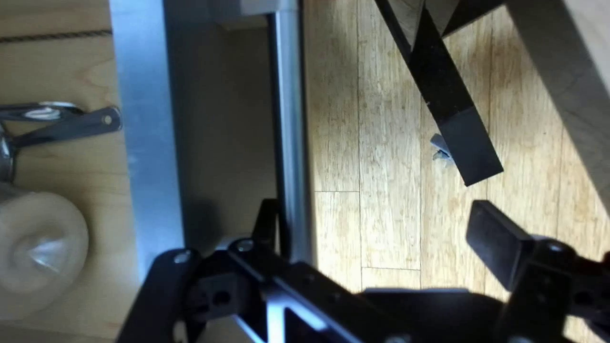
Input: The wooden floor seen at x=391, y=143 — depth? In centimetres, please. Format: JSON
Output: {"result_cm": 82.8}
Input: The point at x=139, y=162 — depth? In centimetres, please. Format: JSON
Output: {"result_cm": 13.0}
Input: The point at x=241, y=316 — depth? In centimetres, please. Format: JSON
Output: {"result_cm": 11.3}
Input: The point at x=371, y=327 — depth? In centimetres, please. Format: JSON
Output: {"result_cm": 7.3}
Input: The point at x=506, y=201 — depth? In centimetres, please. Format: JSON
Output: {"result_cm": 78.9}
